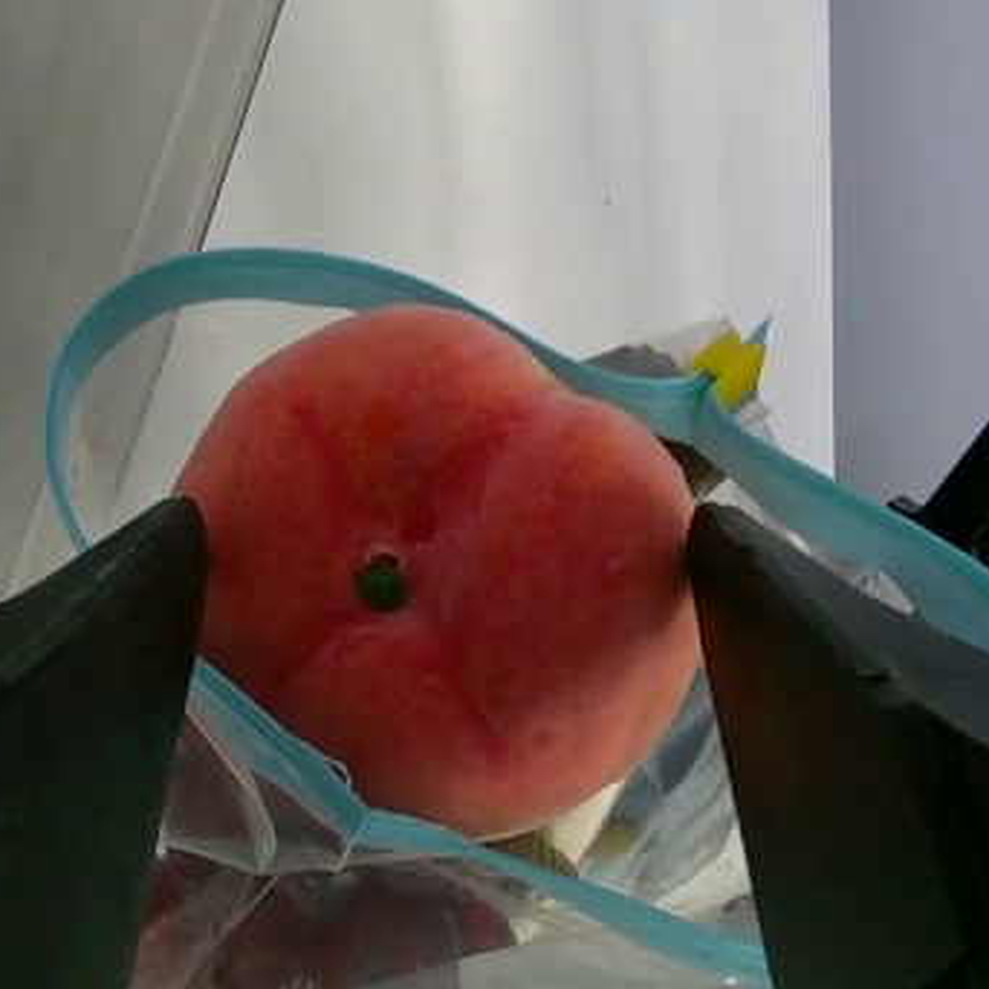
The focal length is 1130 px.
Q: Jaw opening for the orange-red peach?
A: 7.2 centimeters
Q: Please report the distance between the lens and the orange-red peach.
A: 14.0 centimeters
